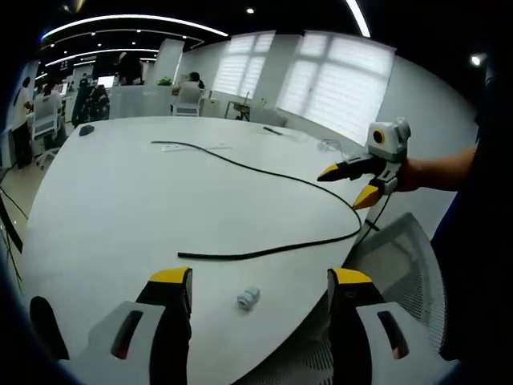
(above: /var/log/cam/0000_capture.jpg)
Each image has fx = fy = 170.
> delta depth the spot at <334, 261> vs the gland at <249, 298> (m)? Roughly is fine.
0.11
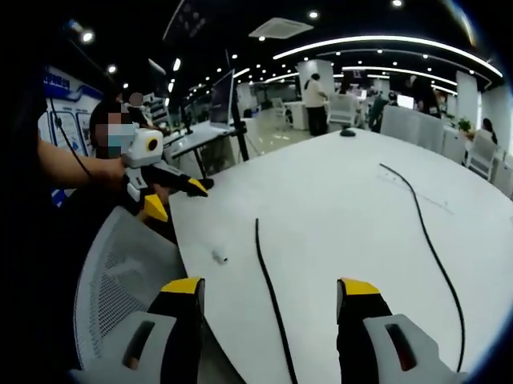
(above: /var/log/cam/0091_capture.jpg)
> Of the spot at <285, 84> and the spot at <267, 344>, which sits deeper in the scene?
spot at <285, 84>
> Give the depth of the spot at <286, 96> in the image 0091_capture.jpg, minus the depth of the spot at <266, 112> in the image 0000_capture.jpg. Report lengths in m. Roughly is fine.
3.36
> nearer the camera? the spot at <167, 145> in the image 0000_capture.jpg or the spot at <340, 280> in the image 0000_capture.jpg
spot at <340, 280> in the image 0000_capture.jpg
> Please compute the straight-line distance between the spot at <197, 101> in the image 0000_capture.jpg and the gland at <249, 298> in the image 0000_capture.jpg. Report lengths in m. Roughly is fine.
3.26
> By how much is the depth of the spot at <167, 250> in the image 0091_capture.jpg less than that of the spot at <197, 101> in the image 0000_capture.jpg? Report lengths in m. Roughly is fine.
2.32
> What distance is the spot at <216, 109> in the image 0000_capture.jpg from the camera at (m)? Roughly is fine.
3.43
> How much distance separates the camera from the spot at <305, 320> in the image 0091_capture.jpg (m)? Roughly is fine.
0.19
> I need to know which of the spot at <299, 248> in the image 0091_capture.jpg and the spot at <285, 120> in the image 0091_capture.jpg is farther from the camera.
spot at <285, 120> in the image 0091_capture.jpg
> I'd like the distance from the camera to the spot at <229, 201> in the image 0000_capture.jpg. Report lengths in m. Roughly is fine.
0.38
